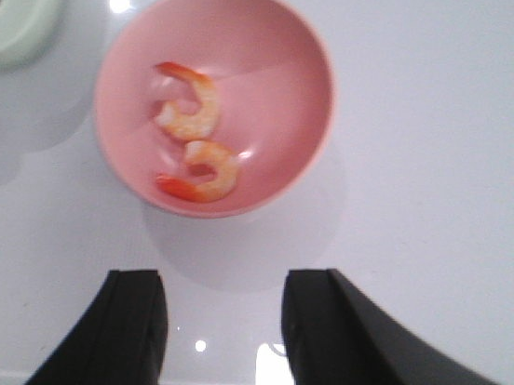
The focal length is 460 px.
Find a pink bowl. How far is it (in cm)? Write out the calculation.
Pixel: (236, 33)
Edge pixels: (133, 189), (293, 12)
Span in the image = sqrt((293 - 133)**2 + (189 - 12)**2) = 239 px
Physical span ~ 13.7 cm
Depth = focal length * physical span / span in the image = 460 * 13.7 / 239 = 26.4 cm
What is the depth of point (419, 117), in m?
0.32
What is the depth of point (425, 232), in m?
0.30
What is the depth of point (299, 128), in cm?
27.6
